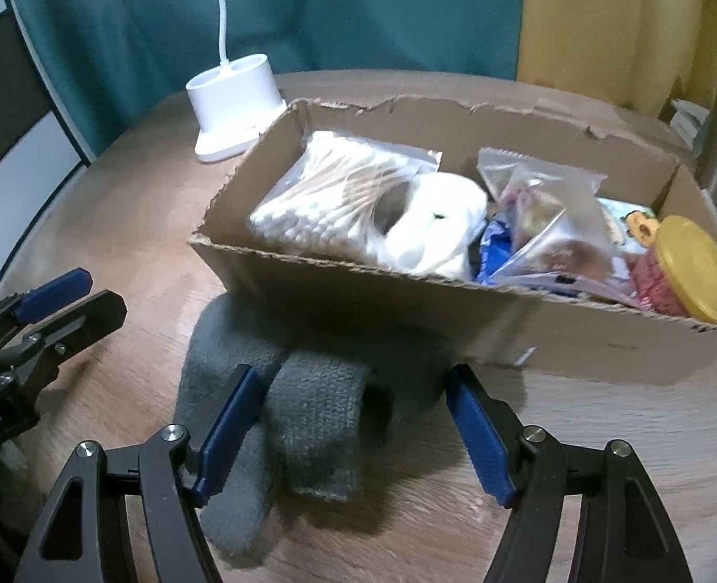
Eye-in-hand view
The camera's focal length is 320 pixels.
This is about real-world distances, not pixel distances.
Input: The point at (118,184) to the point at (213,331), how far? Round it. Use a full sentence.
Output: The vector from the point at (118,184) to the point at (213,331) has a length of 32 centimetres.
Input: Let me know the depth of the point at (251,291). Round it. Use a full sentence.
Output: The point at (251,291) appears at a camera distance of 13 centimetres.
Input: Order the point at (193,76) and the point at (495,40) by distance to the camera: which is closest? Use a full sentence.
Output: In the depth comparison of the point at (193,76) and the point at (495,40), the closer one is the point at (495,40).
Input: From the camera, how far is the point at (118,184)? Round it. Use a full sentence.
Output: In camera coordinates, the point at (118,184) has a depth of 30 centimetres.
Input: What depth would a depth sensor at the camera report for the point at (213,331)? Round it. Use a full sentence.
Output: In this image, the depth of the point at (213,331) is roughly 13 centimetres.
